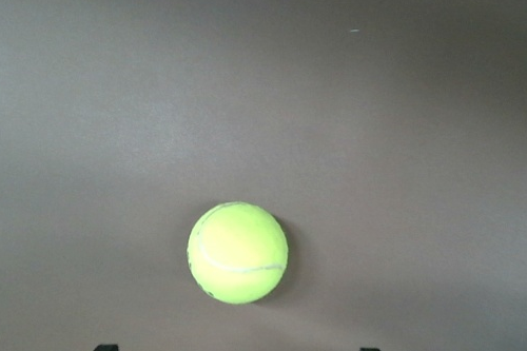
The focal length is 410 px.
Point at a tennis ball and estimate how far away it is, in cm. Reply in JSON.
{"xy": [237, 248], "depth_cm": 25.3}
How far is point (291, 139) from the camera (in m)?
0.302
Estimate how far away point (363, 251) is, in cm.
29.5
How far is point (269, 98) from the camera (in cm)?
30.5
